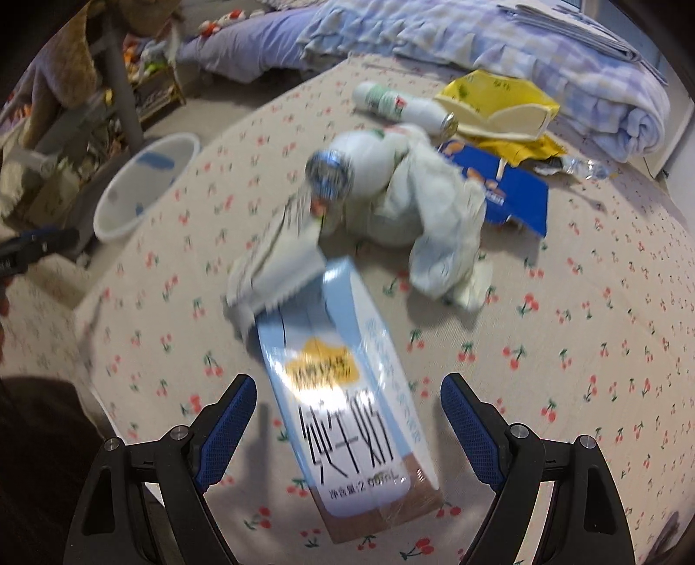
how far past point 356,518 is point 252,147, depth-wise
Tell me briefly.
My estimate is 14.1 centimeters.
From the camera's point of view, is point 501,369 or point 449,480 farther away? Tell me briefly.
Probably point 501,369.
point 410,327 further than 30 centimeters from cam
Nope.
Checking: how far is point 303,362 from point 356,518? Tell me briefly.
Straight line: 6.7 centimeters.
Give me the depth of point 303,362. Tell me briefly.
Somewhere near 10.5 centimeters.
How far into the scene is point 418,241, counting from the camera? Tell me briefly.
I'd estimate 12.0 centimeters.
